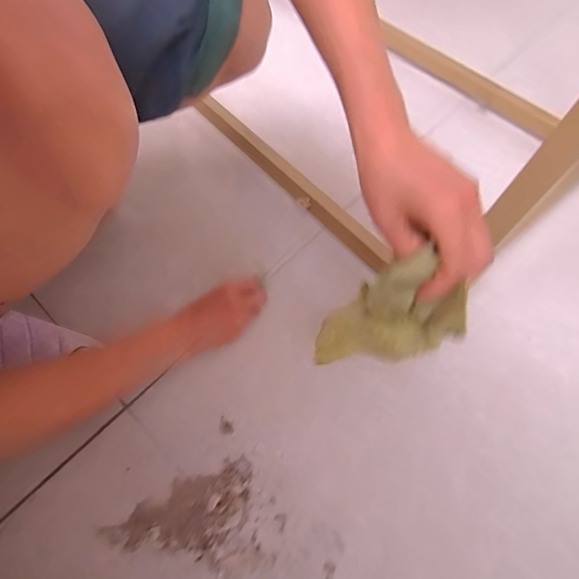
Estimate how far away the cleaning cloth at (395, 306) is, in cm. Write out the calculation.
Edges: (314, 363), (464, 286)
True span ≈ 13.8 cm
Span in pixels = √((464 - 314)² + (363 - 286)²) = 169 px
Focal length ≈ 360 px
Depth = focal length × true span / span in pixels = 360 × 13.8 / 169 = 29.4 cm
